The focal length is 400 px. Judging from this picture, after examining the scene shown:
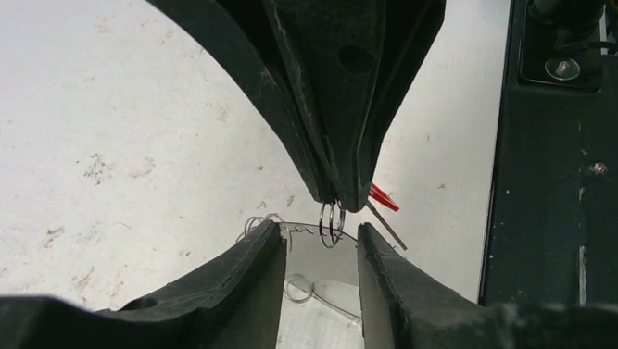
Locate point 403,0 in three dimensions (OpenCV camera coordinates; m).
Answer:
(0.025, -0.046, 0.105)

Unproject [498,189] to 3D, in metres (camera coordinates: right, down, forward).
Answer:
(0.154, 0.012, 0.315)

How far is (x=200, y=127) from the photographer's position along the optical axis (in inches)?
15.55

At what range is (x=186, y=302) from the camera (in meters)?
0.075

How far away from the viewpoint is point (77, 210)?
365 mm

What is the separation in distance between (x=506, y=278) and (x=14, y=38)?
61.2cm

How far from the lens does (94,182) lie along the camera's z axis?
379 millimetres

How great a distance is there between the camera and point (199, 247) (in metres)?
0.328

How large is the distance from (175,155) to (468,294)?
27.9 centimetres

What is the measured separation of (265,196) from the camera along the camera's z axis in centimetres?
34.3

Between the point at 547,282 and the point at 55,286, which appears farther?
the point at 55,286

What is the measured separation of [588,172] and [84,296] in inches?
16.27

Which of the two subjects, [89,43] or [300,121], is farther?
[89,43]

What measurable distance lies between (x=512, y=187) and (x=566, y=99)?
10.9 centimetres

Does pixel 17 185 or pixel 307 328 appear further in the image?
pixel 17 185

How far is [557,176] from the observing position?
312mm

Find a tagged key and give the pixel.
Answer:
(383, 199)

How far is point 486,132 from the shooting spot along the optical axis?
1.127 feet
